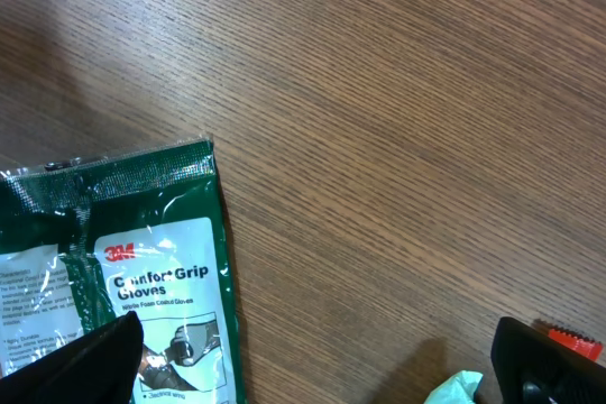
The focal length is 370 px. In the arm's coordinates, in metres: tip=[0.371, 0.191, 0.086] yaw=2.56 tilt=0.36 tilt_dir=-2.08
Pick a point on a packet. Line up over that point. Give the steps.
Packet: pixel (100, 236)
Going straight down, the gripper lands at: (323, 255)
Offset right in the picture ≈ -0.114 m
Offset up in the picture ≈ 0.009 m
Picture right, in the arm's axes = (cos(yaw), sin(yaw)) = (cos(2.56), sin(2.56)) = (-0.836, 0.549)
Picture up, in the arm's axes = (-sin(yaw), cos(yaw)) = (-0.549, -0.836)
Move = offset right × picture right + offset up × picture up = -0.114 × (-0.836, 0.549) + 0.009 × (-0.549, -0.836) = (0.090, -0.070) m
Goal = tip + move = (0.371, 0.191) + (0.090, -0.070) = (0.461, 0.121) m
Distance to move = √(0.090² + (-0.070)²) = 0.114 m
Lined up to begin with (within 0.02 m)? 0.114 ≥ 0.02, so no
